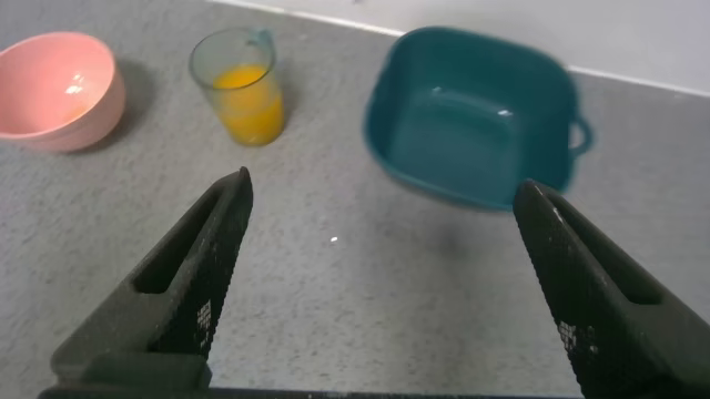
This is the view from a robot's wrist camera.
From the camera's point of view, is the point at (x=398, y=94) more than 0.2 metres away?
Yep.
From the camera's point of view, is the point at (x=439, y=231) more than 0.2 metres away?
Yep.
From the camera's point of view, is the point at (x=434, y=191) more than 0.7 metres away?
Nope.
From the camera's point of view, is the point at (x=671, y=155) more than 0.73 metres away?
Nope.
From the camera's point of view, is the point at (x=164, y=276) more than 0.2 metres away?
Nope.
From the camera's point of view, is the point at (x=639, y=114) more than 1 metre away?
Nope.
Give me the range from the camera to the point at (x=111, y=254). [m]
0.381
need distance the point at (x=434, y=191) to the point at (x=164, y=276)
[m]
0.293
